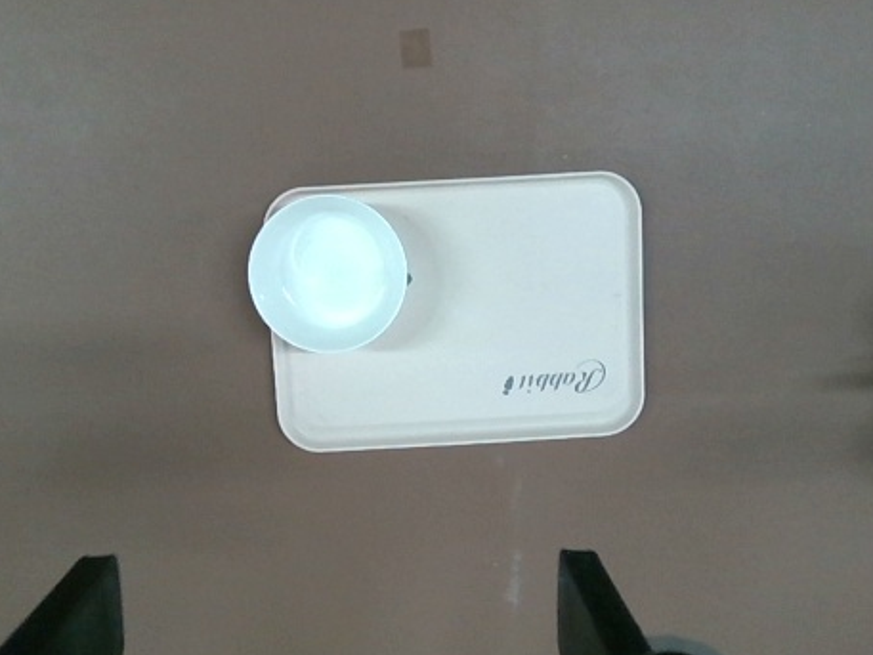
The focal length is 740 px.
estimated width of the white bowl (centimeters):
12.1
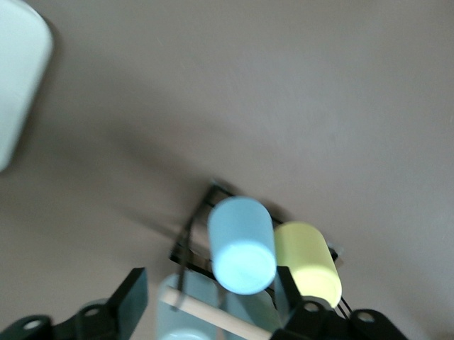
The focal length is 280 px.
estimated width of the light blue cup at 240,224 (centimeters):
6.1
